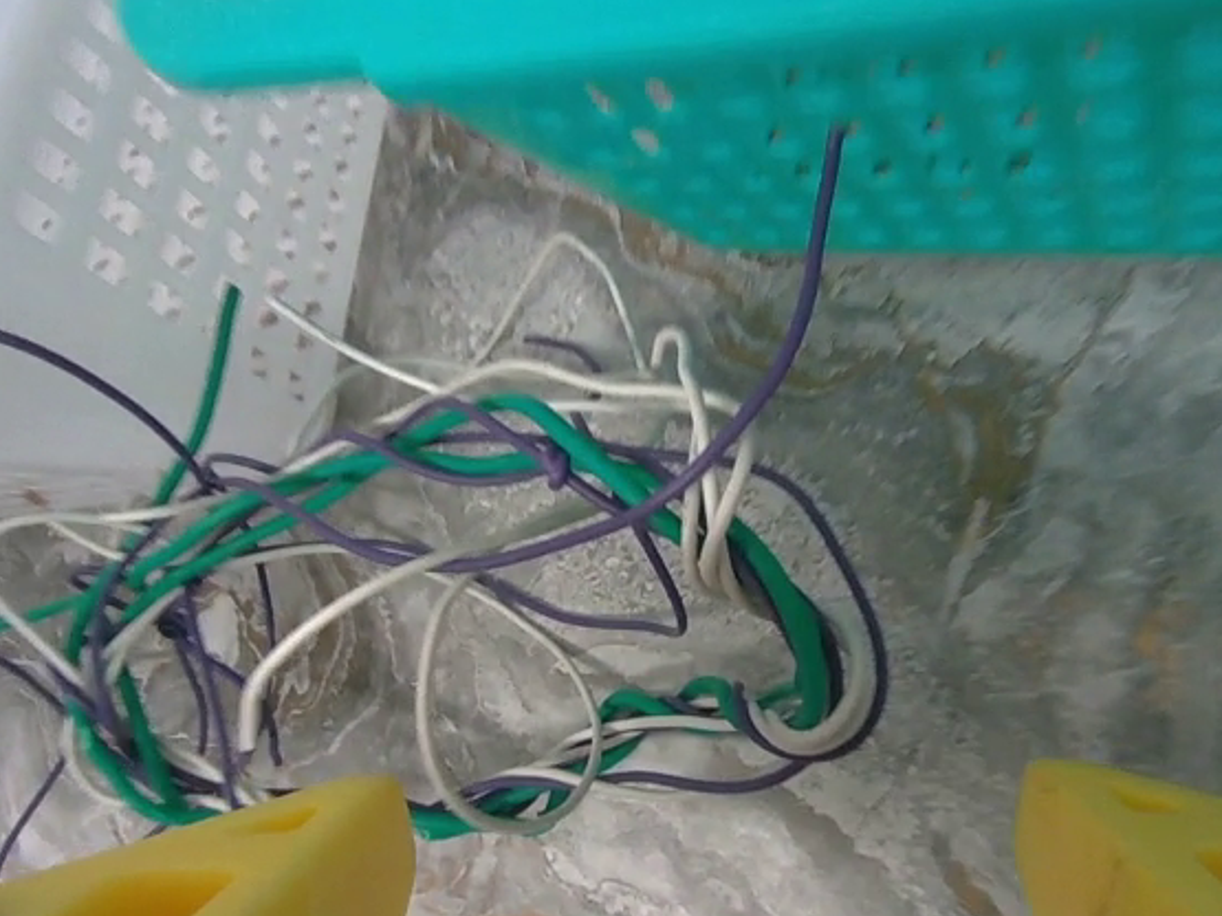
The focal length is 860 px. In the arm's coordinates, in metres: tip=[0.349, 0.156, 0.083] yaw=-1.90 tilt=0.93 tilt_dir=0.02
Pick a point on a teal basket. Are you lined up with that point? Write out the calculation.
Teal basket: pixel (767, 53)
Spot straight below the gripper: (859, 822)
Gap right in the image ≈ 0.026 m (measured parallel to the ground, though from here the point appears left of the landing spot)
Gap up in the image ≈ 0.053 m
Image right, in the arm's axes = (cos(yaw), sin(yaw)) = (cos(-1.90), sin(-1.90)) = (-0.323, -0.946)
Image up, in the arm's axes = (-sin(yaw), cos(yaw)) = (0.946, -0.323)
Move = gap right × image right + gap up × image up = 0.026 × (-0.323, -0.946) + 0.053 × (0.946, -0.323) = (0.042, -0.042) m
New position = tip + move = (0.349, 0.156) + (0.042, -0.042) = (0.391, 0.114) m
Length of the move = √(0.042² + (-0.042)²) = 0.059 m
Lined up (within 0.02 m)? 0.059 ≥ 0.02, so no
